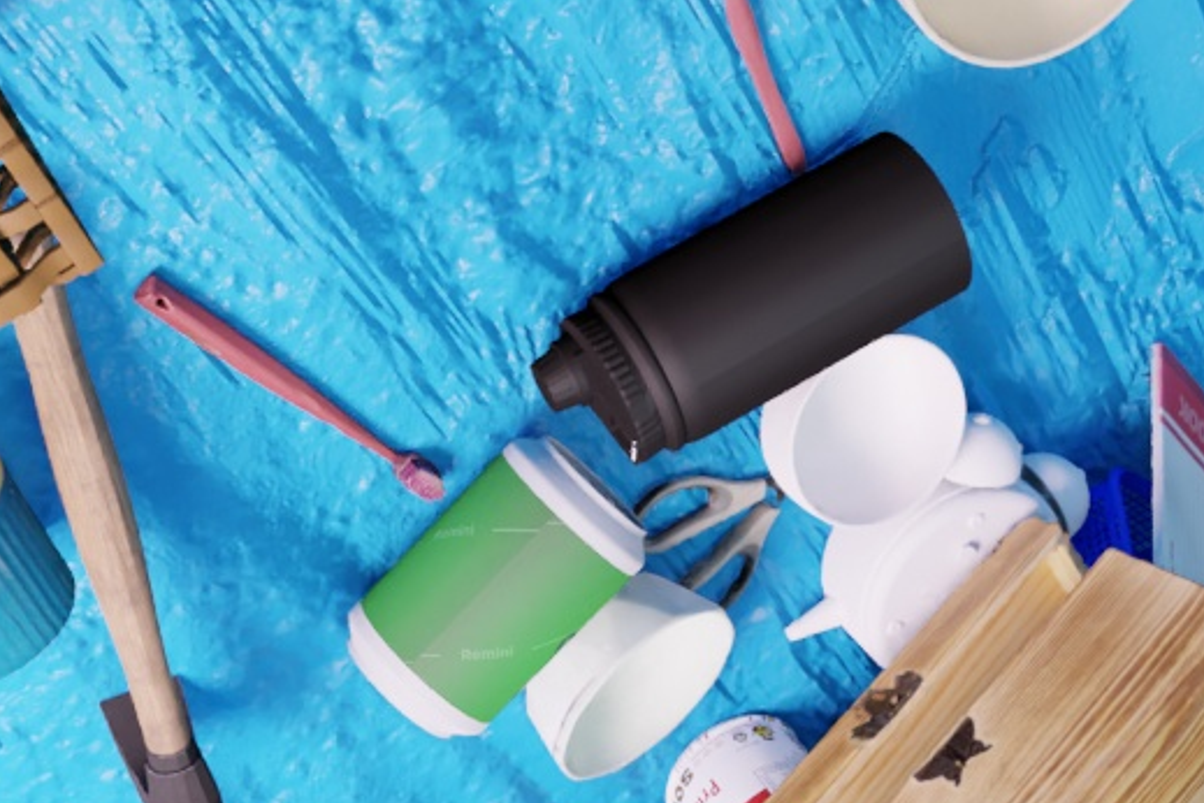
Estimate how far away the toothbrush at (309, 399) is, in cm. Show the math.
Edges: (139, 283), (444, 494)
True size across the line of sight: about 16.9 cm
Size in pixels = sqrt((444 - 139)^2 + (494 - 283)^2) = 371 px
Focal length: about 2130 px
Distance = focal length * true size / size in pixels = 2130 * 16.9 / 371 = 97.0 cm
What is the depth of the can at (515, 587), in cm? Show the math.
Edges: (599, 481), (385, 699)
True size across the line of sight: about 14.8 cm
Size in pixels = sqrt((599 - 385)^2 + (699 - 481)^2) = 305 px
Distance = focal length * true size / size in pixels = 2130 * 14.8 / 305 = 103.4 cm
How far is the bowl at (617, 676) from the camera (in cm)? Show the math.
Edges: (713, 600), (554, 760)
True size across the line of sight: about 11.6 cm
Size in pixels = sqrt((713 - 554)^2 + (760 - 600)^2) = 226 px
Distance = focal length * true size / size in pixels = 2130 * 11.6 / 226 = 109.3 cm
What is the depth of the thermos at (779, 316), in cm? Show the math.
Edges: (547, 405), (940, 182)
True size across the line of sight: about 21.2 cm
Size in pixels = sqrt((940 - 547)^2 + (405 - 182)^2) = 452 px
Distance = focal length * true size / size in pixels = 2130 * 21.2 / 452 = 99.9 cm
